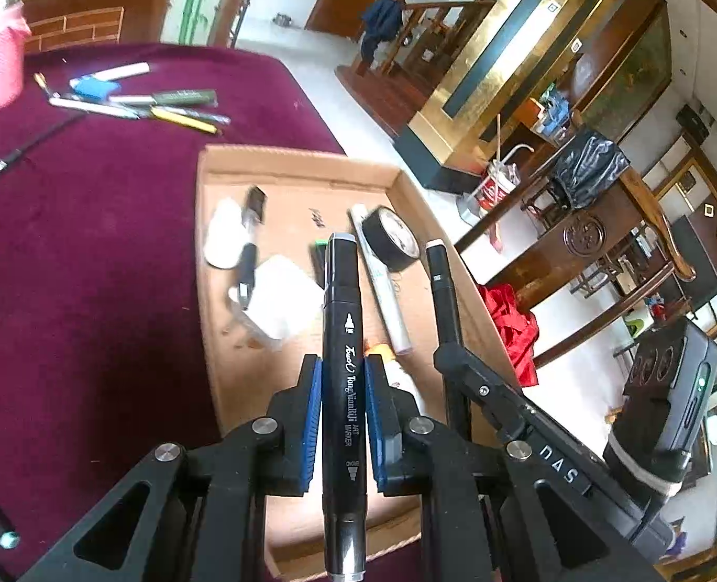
Of the surface at <472, 237> and the surface at <612, 287>, is the latter farther from the camera?
=> yes
Looking at this photo, would you say the surface at <446, 500> is nearer to the camera than the surface at <415, 58>?
=> yes
Find a black art marker. Give the pixel, then the depth in centimetres. Write 'unknown' for anything that's not in the picture.
=> <344, 355>, 11.9cm
Find a cardboard box. Give the pixel, then the depth in centimetres. Write 'unknown' for anything that's not in the picture.
=> <305, 161>, 27.6cm
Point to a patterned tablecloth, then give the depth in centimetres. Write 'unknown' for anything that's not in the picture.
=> unknown
